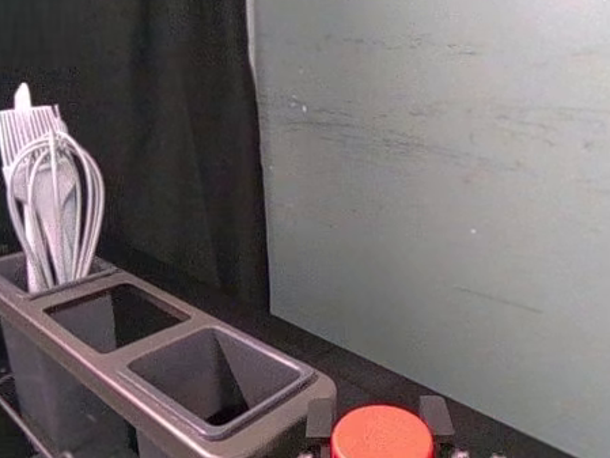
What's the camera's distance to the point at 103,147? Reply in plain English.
In camera coordinates, the point at 103,147 has a depth of 88.4cm.
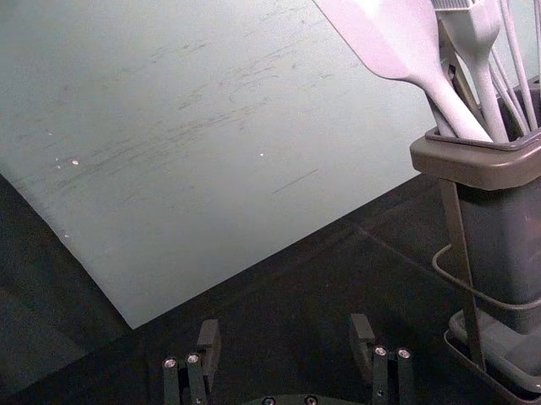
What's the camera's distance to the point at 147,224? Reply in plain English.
In camera coordinates, the point at 147,224 has a depth of 65.7cm.
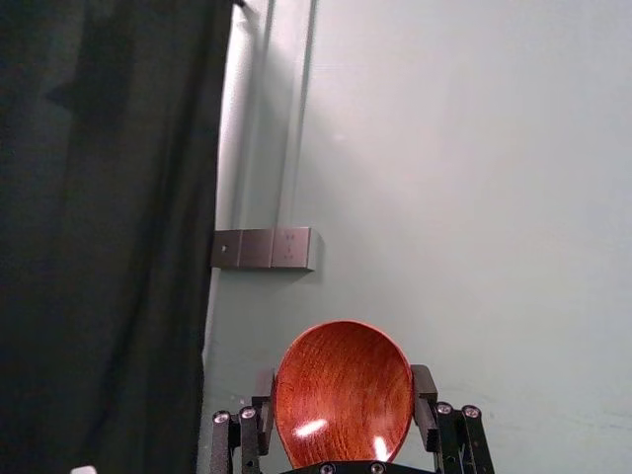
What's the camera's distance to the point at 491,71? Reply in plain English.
In camera coordinates, the point at 491,71 has a depth of 72.3cm.
